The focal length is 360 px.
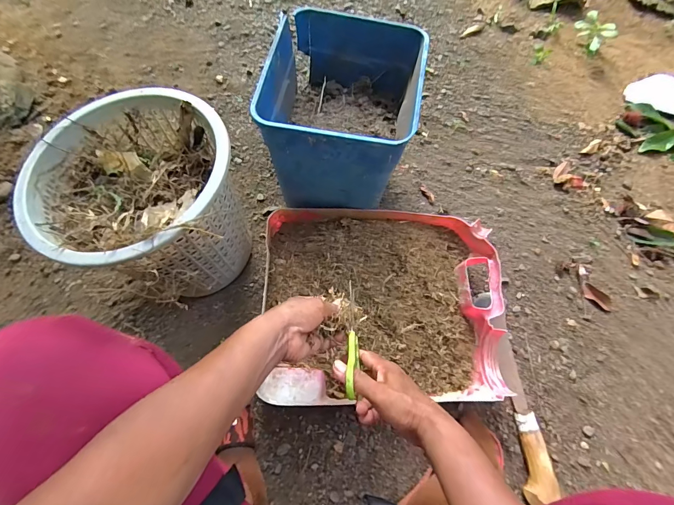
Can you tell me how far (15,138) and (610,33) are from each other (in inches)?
67.54

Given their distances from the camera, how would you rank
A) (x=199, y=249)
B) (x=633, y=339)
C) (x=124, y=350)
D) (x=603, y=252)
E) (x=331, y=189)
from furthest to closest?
(x=603, y=252) > (x=633, y=339) > (x=331, y=189) > (x=199, y=249) > (x=124, y=350)

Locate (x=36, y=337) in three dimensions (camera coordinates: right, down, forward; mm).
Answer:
(-245, 69, 293)

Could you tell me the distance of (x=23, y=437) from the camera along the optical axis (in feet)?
0.88

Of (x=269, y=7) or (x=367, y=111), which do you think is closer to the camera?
(x=367, y=111)

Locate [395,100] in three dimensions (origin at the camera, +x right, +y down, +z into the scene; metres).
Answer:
(0.116, -0.303, 0.719)

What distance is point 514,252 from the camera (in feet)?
2.57

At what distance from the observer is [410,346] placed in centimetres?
63.0

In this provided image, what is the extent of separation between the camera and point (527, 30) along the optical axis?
1.17 metres

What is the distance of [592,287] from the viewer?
30.15 inches

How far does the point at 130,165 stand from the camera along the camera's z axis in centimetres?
55.4

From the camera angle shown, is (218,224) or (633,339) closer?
(218,224)

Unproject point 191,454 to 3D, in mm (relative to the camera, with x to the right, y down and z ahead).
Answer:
(-113, 157, 280)

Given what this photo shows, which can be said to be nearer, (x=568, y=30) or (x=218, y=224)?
(x=218, y=224)

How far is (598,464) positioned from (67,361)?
0.82m

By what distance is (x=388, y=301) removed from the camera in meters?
0.64

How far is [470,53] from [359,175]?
2.612 feet

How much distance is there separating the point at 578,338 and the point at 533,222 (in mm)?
268

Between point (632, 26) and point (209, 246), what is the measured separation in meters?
1.51

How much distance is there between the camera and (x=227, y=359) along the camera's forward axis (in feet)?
1.13

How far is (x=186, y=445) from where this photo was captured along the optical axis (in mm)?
278

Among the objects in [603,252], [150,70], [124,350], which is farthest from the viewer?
[150,70]

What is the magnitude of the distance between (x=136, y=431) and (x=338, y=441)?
45.5cm
